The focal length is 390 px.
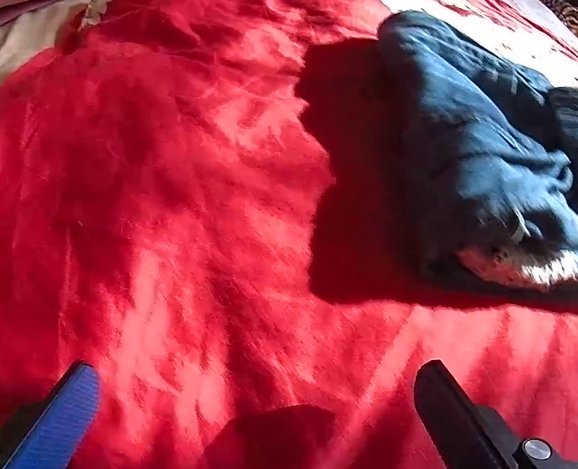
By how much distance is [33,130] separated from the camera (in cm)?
15.2

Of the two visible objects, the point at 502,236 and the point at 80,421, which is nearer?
the point at 80,421

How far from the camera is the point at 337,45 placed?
0.844 ft

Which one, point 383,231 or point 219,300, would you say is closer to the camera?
point 219,300

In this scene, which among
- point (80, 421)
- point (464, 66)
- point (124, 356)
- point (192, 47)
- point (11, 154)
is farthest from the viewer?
point (192, 47)

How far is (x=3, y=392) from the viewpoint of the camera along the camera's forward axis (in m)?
0.100

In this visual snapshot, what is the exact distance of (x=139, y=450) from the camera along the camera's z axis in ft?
0.349

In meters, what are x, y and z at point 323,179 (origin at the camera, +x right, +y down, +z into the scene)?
(0.015, -0.025, 0.174)

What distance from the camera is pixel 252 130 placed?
186 mm

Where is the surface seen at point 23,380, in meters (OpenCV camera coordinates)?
(-0.091, 0.050, 0.105)

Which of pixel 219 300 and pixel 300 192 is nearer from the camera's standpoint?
pixel 219 300

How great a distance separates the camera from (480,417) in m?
0.080

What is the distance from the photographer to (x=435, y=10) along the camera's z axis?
14.50 inches

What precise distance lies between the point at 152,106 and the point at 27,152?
2.59 inches

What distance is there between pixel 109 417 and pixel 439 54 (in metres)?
0.245

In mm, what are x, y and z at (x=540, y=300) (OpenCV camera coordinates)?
(126, 30, 163)

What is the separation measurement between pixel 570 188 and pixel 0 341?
254 millimetres

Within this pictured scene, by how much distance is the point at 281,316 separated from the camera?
139 mm

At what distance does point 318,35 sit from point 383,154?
0.431 ft

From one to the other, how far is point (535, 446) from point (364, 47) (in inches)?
10.45

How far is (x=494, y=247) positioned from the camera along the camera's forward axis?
13.7cm

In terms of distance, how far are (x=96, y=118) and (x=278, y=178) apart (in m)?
0.093

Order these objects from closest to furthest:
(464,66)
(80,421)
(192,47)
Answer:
(80,421), (464,66), (192,47)
